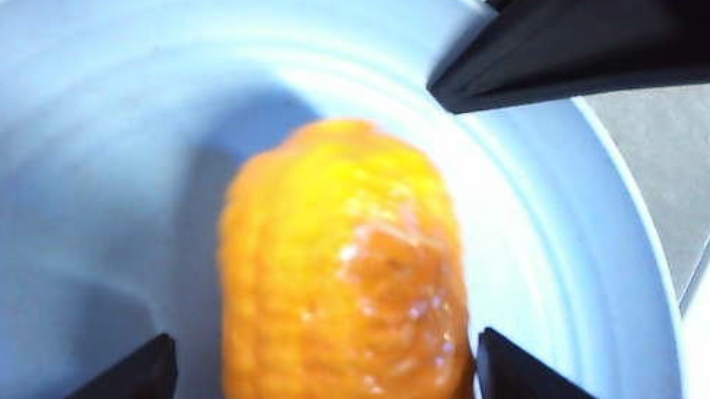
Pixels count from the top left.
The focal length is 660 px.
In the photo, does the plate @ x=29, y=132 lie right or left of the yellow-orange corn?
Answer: Left
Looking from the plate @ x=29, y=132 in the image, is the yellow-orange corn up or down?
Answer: Down
